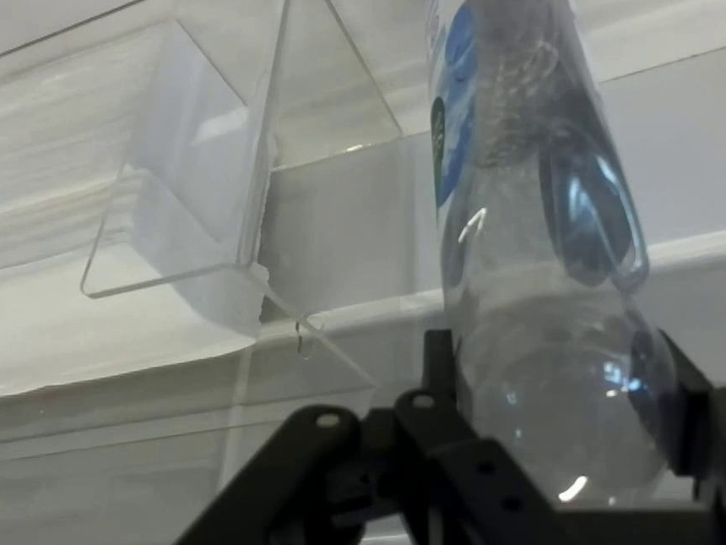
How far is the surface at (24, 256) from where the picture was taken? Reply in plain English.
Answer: Roughly 24.4 centimeters from the viewpoint.
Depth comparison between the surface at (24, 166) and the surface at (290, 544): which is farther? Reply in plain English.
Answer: the surface at (24, 166)
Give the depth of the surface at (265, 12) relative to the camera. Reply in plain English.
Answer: About 27.4 centimeters.
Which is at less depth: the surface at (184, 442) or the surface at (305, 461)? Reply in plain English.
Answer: It looks like the surface at (305, 461) is nearer.
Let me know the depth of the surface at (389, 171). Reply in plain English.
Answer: That's 33.0 centimeters.
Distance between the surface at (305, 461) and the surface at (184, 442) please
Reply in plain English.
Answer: The distance is about 23.2 centimeters.
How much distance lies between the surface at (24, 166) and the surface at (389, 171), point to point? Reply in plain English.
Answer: Roughly 16.2 centimeters in a straight line.
